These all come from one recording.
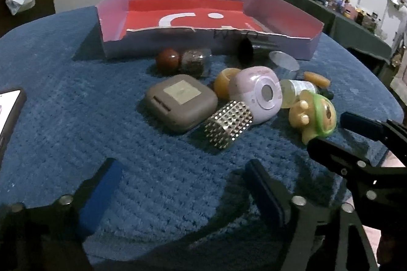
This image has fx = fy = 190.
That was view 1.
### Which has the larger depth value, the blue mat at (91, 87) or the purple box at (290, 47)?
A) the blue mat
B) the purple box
B

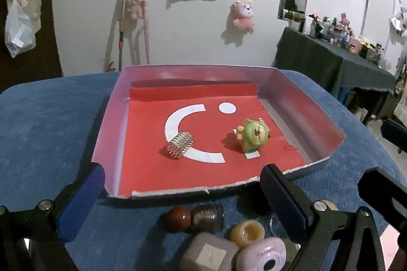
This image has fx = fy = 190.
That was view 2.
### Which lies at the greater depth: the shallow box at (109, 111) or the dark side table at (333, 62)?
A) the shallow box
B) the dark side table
B

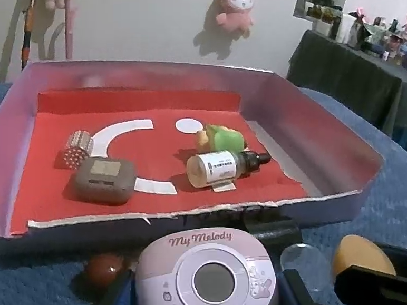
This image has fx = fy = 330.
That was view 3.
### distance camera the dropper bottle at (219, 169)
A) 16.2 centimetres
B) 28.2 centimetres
B

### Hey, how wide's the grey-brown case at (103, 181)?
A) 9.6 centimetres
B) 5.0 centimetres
B

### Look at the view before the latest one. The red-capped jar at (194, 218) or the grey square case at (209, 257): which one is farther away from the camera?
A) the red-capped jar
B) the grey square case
A

